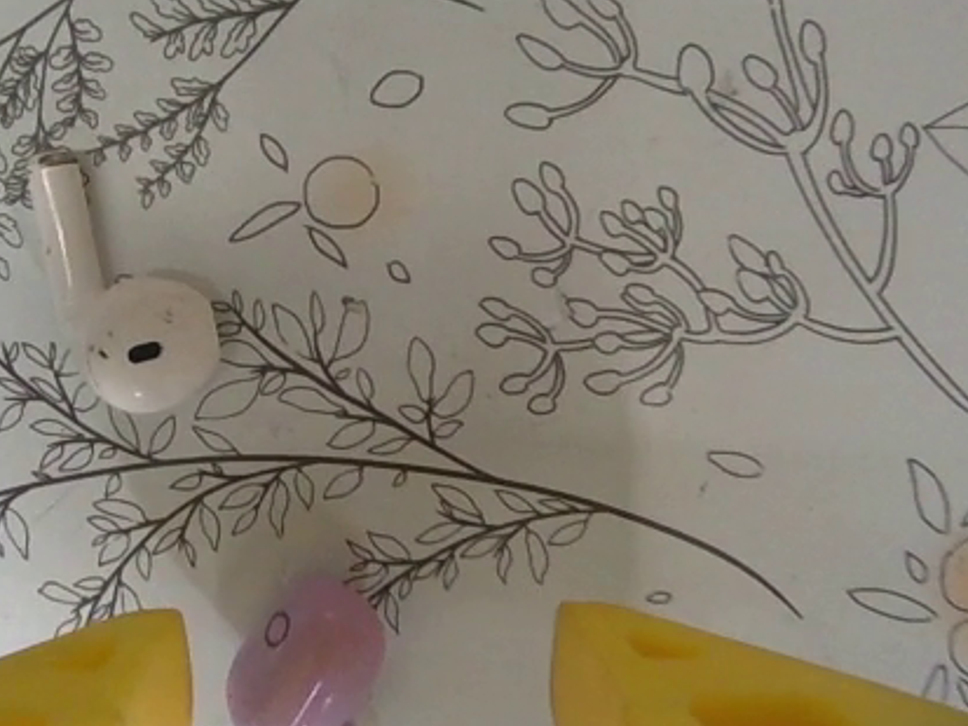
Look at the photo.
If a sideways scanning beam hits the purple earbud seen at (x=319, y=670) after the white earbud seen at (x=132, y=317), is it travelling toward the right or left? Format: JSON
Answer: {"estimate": "right"}
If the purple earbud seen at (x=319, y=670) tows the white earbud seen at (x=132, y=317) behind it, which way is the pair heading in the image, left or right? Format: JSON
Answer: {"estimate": "right"}
